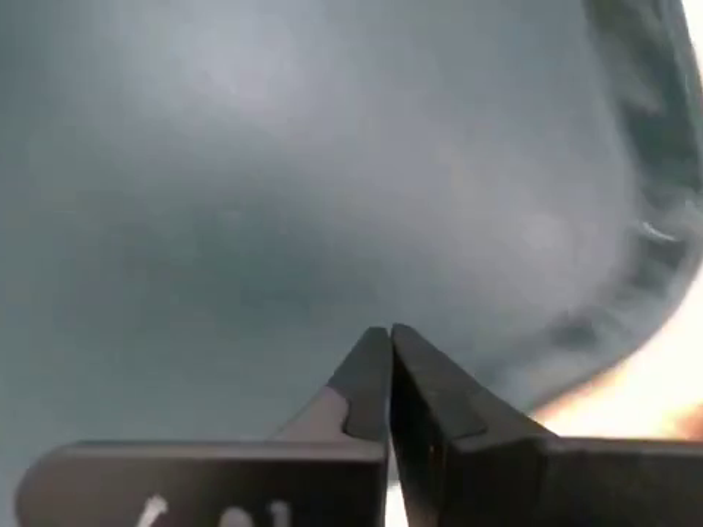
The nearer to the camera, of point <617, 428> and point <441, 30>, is point <441, 30>.
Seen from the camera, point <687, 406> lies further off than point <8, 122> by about 2.6 inches.
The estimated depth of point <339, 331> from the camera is 7.3 inches.
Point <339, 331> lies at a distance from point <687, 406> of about 6.6 inches.
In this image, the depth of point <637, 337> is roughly 8.0 inches.
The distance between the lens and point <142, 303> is 6.7 inches.
